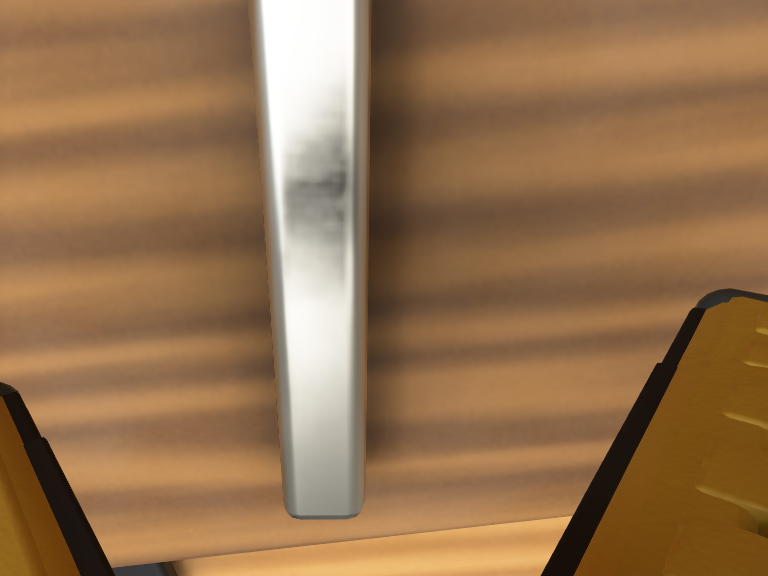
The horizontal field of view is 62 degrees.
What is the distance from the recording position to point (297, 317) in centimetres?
14.0

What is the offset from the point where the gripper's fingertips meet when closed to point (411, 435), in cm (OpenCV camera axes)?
(1.2, 2.1, 6.9)

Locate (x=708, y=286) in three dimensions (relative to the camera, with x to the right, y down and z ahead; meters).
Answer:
(0.083, 0.000, 0.164)

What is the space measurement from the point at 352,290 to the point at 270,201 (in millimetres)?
26

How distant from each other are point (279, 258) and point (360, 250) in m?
0.017

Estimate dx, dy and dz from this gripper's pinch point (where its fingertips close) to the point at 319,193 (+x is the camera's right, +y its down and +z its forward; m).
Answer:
(-0.008, -0.040, 0.010)

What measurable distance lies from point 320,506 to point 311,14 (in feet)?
0.388

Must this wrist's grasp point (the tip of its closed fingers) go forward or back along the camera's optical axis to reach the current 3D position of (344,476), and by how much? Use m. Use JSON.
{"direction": "forward", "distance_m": 0.046}

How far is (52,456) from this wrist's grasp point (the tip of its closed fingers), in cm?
5.0

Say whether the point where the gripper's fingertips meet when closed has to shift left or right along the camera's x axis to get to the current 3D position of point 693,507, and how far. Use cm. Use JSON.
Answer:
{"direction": "right", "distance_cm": 3.7}

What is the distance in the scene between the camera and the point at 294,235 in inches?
5.15

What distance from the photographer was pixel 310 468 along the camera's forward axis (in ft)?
0.527

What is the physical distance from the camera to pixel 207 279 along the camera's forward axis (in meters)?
0.160

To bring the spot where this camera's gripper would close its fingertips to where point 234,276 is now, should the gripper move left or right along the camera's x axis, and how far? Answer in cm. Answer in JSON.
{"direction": "left", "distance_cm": 3.3}

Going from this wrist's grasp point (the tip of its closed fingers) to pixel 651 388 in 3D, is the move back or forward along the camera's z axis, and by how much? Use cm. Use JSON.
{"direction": "back", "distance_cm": 2.8}

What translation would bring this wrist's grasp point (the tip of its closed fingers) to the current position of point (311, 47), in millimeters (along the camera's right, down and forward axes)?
(-8, -64, -3)

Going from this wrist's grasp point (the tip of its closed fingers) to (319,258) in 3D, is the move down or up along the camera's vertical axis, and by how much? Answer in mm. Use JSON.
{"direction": "up", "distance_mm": 27}

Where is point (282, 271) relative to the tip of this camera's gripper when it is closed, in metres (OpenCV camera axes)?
(-0.017, -0.025, 0.019)

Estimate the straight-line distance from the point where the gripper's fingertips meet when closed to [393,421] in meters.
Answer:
0.069

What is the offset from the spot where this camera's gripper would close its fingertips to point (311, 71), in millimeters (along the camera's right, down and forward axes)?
(-9, -60, -1)
